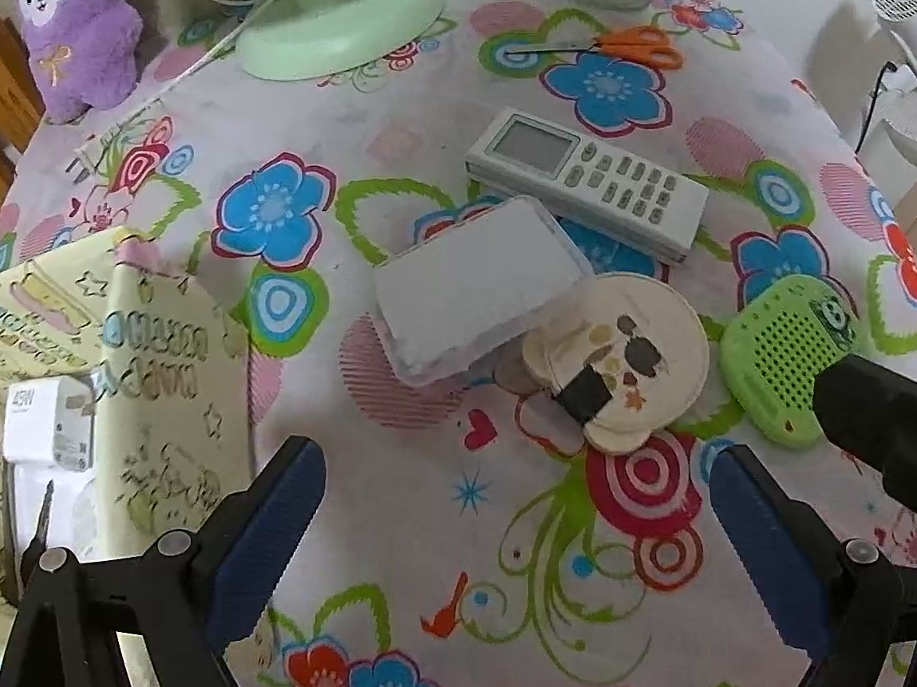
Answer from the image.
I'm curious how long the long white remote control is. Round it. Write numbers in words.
twelve centimetres
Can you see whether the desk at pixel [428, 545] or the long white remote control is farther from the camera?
the long white remote control
